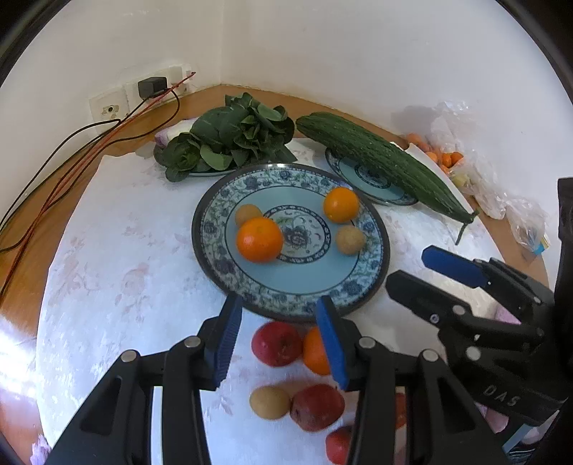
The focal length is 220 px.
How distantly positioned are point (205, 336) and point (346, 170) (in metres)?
0.268

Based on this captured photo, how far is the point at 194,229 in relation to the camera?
16.7 cm

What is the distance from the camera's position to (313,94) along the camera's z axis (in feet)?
1.541

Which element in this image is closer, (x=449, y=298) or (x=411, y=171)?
(x=449, y=298)

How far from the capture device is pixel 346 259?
18.5 cm

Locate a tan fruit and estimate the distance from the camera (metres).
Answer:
(269, 402), 0.102 metres

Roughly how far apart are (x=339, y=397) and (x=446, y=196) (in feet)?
0.835

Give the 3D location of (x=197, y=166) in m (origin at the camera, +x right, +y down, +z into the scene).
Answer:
(-0.087, -0.084, 0.217)

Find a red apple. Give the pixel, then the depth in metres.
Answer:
(277, 343), 0.117 metres

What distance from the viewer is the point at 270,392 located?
107mm

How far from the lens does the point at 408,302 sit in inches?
4.13

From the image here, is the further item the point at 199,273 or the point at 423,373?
the point at 199,273

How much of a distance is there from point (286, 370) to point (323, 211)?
0.470 ft

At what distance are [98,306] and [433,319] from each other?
23.4 cm

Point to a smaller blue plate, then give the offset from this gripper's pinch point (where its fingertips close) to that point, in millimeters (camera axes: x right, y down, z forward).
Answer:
[362,179], offset (113, -121, 136)

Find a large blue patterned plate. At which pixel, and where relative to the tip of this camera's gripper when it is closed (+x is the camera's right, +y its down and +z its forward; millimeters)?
(215, 233), offset (-52, -44, 52)

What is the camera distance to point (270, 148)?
9.73 inches

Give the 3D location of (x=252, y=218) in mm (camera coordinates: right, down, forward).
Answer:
(-18, -19, 163)

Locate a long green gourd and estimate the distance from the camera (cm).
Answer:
[380, 161], 23.5 cm

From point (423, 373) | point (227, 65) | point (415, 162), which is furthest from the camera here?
point (227, 65)

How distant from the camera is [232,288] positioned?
0.148 m

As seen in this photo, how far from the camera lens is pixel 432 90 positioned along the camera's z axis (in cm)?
30.5
